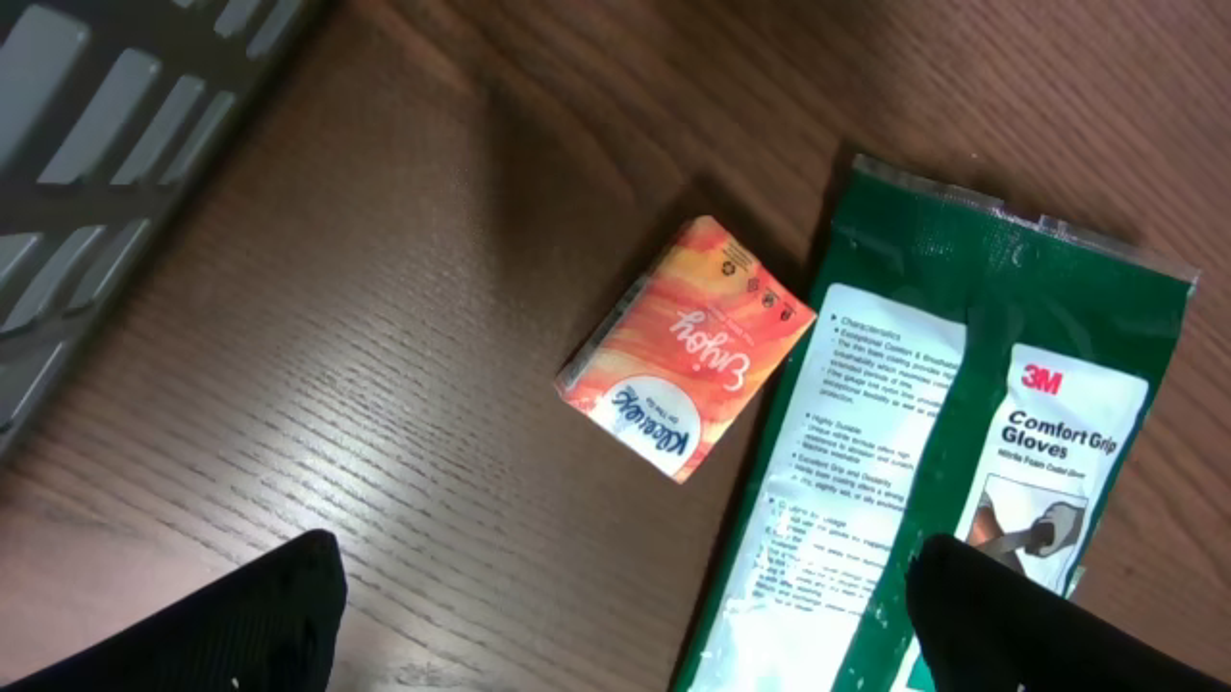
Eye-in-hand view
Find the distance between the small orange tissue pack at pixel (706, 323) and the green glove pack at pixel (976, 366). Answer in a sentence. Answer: As the crow flies, the small orange tissue pack at pixel (706, 323) to the green glove pack at pixel (976, 366) is 9.9 centimetres.
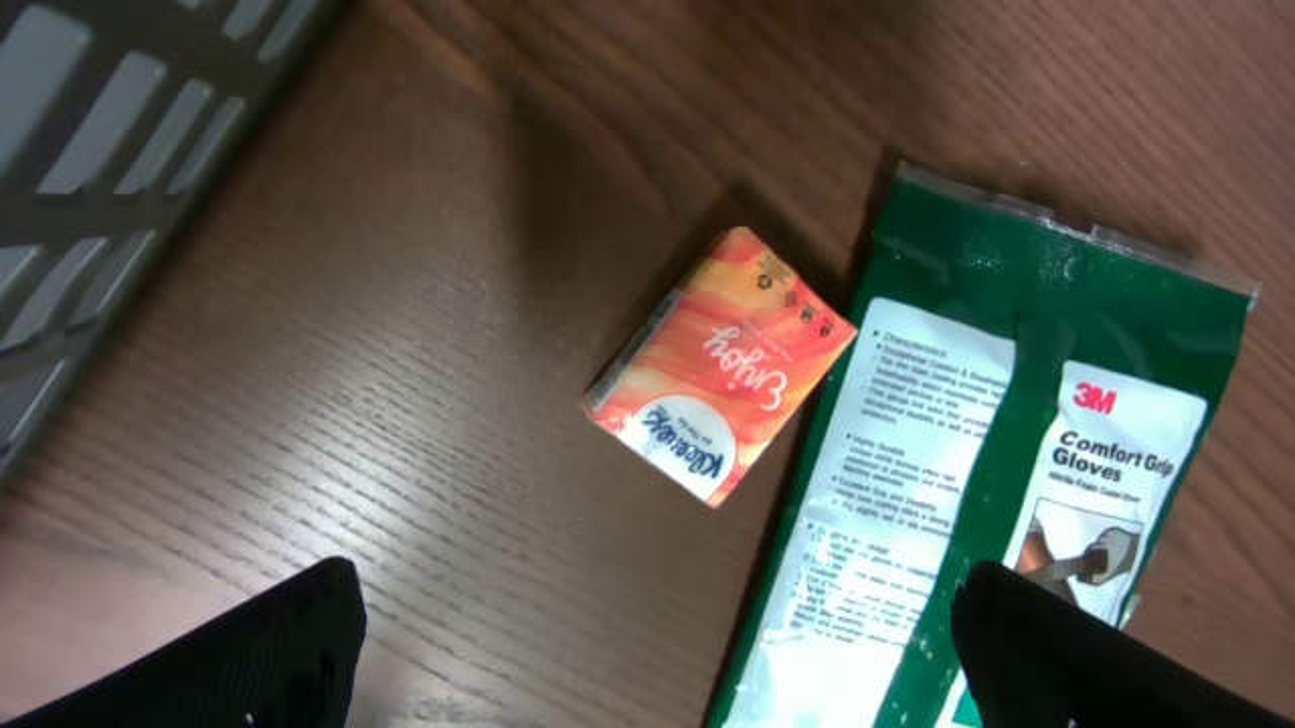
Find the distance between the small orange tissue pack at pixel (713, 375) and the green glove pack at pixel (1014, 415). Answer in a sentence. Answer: As the crow flies, the small orange tissue pack at pixel (713, 375) to the green glove pack at pixel (1014, 415) is 10.5 centimetres.
